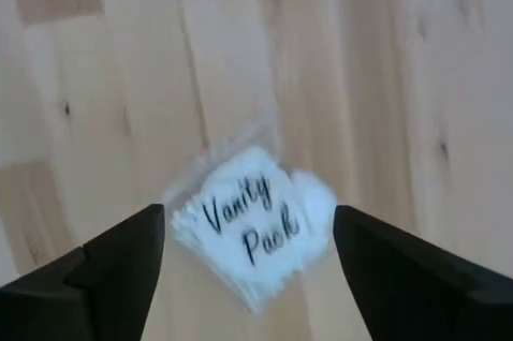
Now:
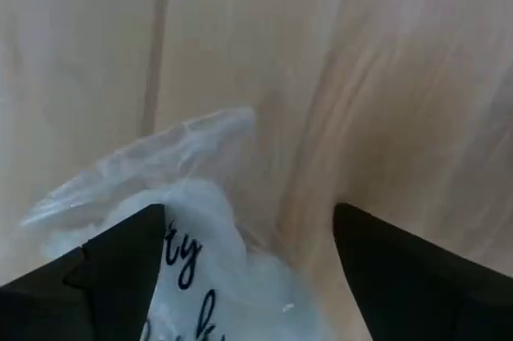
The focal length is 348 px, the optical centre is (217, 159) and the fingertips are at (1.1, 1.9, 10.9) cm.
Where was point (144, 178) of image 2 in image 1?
[216, 160]
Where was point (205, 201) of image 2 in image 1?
[255, 160]
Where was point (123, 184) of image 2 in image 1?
[206, 169]
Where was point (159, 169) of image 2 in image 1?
[222, 153]
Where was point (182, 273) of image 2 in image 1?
[264, 203]
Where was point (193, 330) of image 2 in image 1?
[281, 226]
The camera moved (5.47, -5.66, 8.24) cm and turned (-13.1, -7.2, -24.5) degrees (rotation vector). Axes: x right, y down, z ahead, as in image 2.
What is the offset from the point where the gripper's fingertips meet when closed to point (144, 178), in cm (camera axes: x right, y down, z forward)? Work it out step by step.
Same point in image 1: (216, 160)
Lens distortion: small
Corrected for the turn = (216, 160) rotated by (13.1, 7.2, 24.5) degrees = (276, 90)
Parallax in x = 276 - 144 = 132 px
Pixels from centre = 276 - 217 = 59 px
Depth = (focal length × move right - pixels from centre × move ahead) / parallax = (348 × 5.47 - 59 × 8.24) / 132 = (1903.56 - 486.16) / 132 = 1417.4 / 132 = 10.7 cm
Right of the camera = (x - centre x) × depth / focal length = (144 - 217) × 10.7 / 348 = -2.2 cm
Down from the camera = (y - centre y) × depth / focal length = (178 - 159) × 10.7 / 348 = 0.6 cm
Offset = (right, down, depth) - fingertips = (-2.2, 0.6, 10.7) - (1.1, 1.9, 10.9) = (-3.3, -1.3, -0.2) cm
Would closing now pinch that exact spot? maybe
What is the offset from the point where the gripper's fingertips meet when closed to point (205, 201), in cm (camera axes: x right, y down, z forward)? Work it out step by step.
Same point in image 1: (255, 160)
Lens distortion: small
Corrected for the turn = (255, 160) rotated by (13.1, 7.2, 24.5) degrees = (313, 107)
Parallax in x = 313 - 205 = 108 px
Pixels from centre = 313 - 217 = 96 px
Depth = (focal length × move right - pixels from centre × move ahead) / parallax = (348 × 5.47 - 96 × 8.24) / 108 = (1903.56 - 791.04) / 108 = 1112.52 / 108 = 10.3 cm
Right of the camera = (x - centre x) × depth / focal length = (205 - 217) × 10.3 / 348 = -0.4 cm
Down from the camera = (y - centre y) × depth / focal length = (201 - 159) × 10.3 / 348 = 1.2 cm
Offset = (right, down, depth) - fingertips = (-0.4, 1.2, 10.3) - (1.1, 1.9, 10.9) = (-1.5, -0.7, -0.6) cm
Would closing now pinch that exact spot? yes
